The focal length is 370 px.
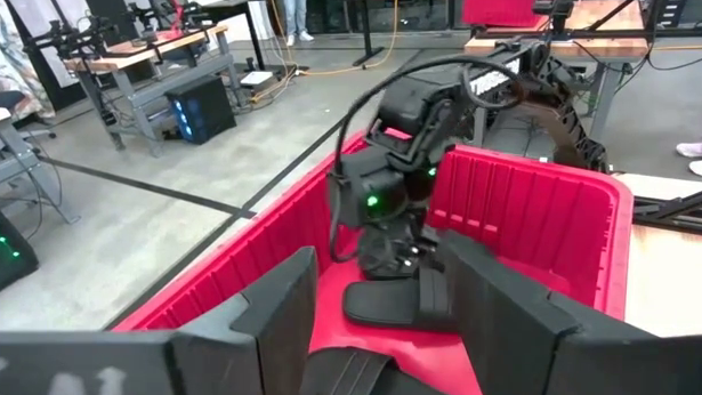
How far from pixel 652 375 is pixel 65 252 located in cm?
299.5

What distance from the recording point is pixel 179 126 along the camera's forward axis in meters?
3.44

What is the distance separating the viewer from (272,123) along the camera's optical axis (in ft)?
11.92

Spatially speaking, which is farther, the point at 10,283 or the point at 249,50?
the point at 249,50

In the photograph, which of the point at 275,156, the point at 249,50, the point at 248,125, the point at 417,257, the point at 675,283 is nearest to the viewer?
the point at 417,257

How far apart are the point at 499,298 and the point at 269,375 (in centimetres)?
4.7

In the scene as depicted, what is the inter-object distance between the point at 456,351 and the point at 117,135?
3987 millimetres

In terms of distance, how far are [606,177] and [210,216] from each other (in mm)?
2346

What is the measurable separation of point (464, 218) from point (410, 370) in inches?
11.49

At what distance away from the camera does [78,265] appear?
2.24 meters

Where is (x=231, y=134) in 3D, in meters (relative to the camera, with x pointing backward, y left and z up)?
(-3.563, 1.157, 0.611)

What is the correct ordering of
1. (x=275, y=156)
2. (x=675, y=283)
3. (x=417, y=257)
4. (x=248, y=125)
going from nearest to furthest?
(x=417, y=257)
(x=675, y=283)
(x=275, y=156)
(x=248, y=125)

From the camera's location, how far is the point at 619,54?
1663 mm

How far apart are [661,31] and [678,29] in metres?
0.07

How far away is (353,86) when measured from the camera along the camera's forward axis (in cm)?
419.1

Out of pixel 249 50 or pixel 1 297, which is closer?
pixel 1 297

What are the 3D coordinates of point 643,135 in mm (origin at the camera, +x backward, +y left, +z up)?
(-2645, -2114, 450)

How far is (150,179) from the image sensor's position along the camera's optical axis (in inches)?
119.45

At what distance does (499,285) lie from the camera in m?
0.08

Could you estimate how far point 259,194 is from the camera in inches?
102.99

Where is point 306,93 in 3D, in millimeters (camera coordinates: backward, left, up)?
(-4214, 507, 1190)

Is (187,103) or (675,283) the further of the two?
(187,103)

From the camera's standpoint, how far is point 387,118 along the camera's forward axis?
1.328 ft
